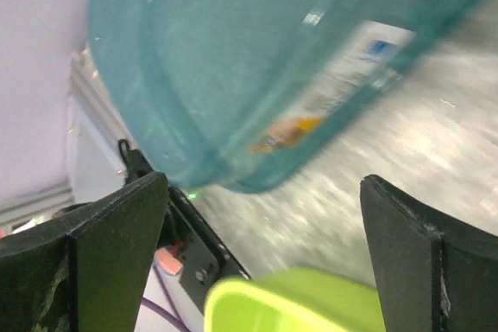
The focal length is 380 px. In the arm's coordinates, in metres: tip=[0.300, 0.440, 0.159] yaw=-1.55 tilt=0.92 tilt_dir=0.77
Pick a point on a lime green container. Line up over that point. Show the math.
Lime green container: pixel (303, 304)
Where the gripper would land: (407, 124)
Gap right in the image ≈ -0.030 m
Gap up in the image ≈ -0.112 m
Image right, in the arm's axes = (cos(yaw), sin(yaw)) = (cos(-1.55), sin(-1.55)) = (0.021, -1.000)
Image up, in the arm's axes = (-sin(yaw), cos(yaw)) = (1.000, 0.021)
Move = gap right · image right + gap up · image up = -0.030 · (0.021, -1.000) + (-0.112) · (1.000, 0.021) = (-0.113, 0.028) m
Goal = tip + move = (0.300, 0.440) + (-0.113, 0.028) = (0.187, 0.468) m
Length of the move = √((-0.113)² + 0.028²) = 0.116 m
Lined up to begin with (within 0.02 m)? 0.116 ≥ 0.02, so no
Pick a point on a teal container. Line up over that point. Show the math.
Teal container: pixel (260, 27)
Where the gripper would land: (407, 124)
Gap right in the image ≈ -0.130 m
Gap up in the image ≈ 0.064 m
Image right, in the arm's axes = (cos(yaw), sin(yaw)) = (cos(-1.55), sin(-1.55)) = (0.021, -1.000)
Image up, in the arm's axes = (-sin(yaw), cos(yaw)) = (1.000, 0.021)
Move = gap right · image right + gap up · image up = -0.130 · (0.021, -1.000) + 0.064 · (1.000, 0.021) = (0.061, 0.131) m
Goal = tip + move = (0.300, 0.440) + (0.061, 0.131) = (0.361, 0.571) m
Length of the move = √(0.061² + 0.131²) = 0.145 m
Lined up to begin with (within 0.02 m)? 0.145 ≥ 0.02, so no
